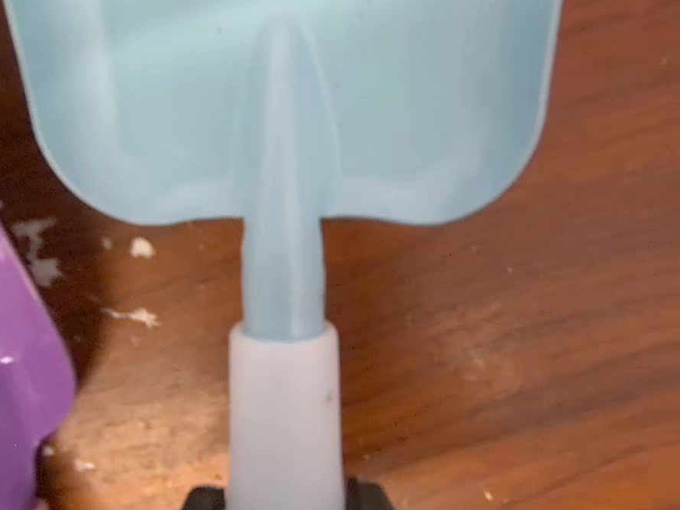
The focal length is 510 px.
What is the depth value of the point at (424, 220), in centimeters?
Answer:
Somewhere near 11.0 centimeters.
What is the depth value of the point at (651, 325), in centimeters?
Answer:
Somewhere near 12.3 centimeters.
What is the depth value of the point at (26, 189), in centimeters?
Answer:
Somewhere near 10.6 centimeters.
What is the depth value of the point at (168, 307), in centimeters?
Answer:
Somewhere near 11.4 centimeters.
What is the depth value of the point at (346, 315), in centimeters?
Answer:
Somewhere near 11.8 centimeters.
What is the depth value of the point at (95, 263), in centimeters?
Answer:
Somewhere near 11.1 centimeters.
